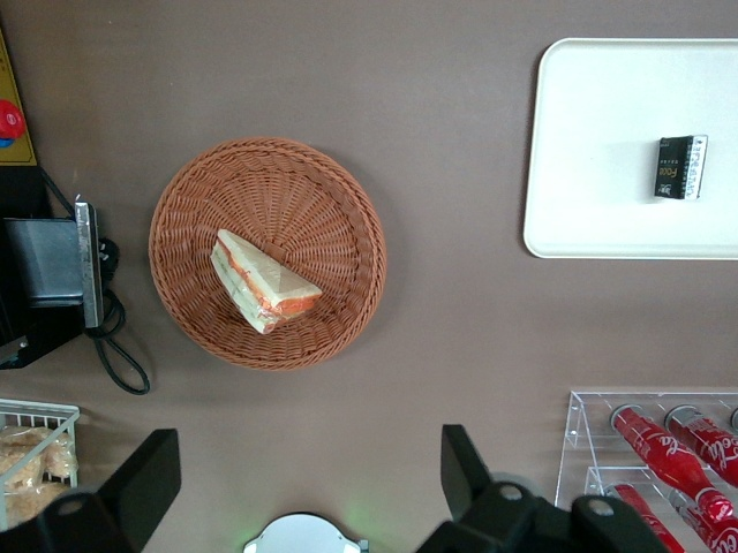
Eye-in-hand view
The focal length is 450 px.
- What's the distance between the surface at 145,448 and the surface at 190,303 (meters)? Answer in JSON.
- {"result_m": 0.503}
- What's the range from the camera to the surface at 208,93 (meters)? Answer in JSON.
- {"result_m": 0.557}
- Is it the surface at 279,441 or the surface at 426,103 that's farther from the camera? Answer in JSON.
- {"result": "surface at 279,441"}
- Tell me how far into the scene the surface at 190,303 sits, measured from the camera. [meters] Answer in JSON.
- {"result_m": 0.596}
